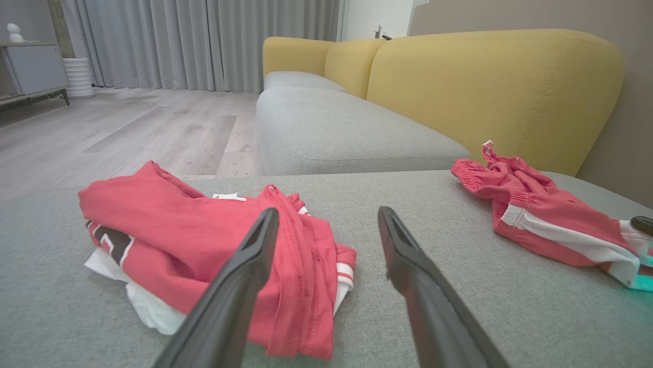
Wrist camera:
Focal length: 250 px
**Question:** Need to know the nearer one: pixel (544, 44) or pixel (68, 280).
**Answer:** pixel (68, 280)

**Question:** Of the two, pixel (173, 30) and pixel (392, 69), which one is farther back?
**Answer:** pixel (173, 30)

**Question:** Out of pixel (108, 170) and pixel (95, 16), which is closer in?
**Answer:** pixel (108, 170)

**Question:** need distance pixel (392, 69) to pixel (173, 30)
Answer in cm. Leave out the unit.
**Answer:** 290

**Question:** Would you say pixel (137, 28) lies more than 200 centimetres from where the camera is?
**Answer:** Yes.

**Question:** How far would I have to move to get from pixel (95, 16) to pixel (137, 28) in a straight line? Answer in cm. Leave out the unit.
**Answer:** 43

**Question:** Distance, pixel (68, 280) to pixel (544, 44)? Answer in cm. Leave out the unit.
**Answer:** 96

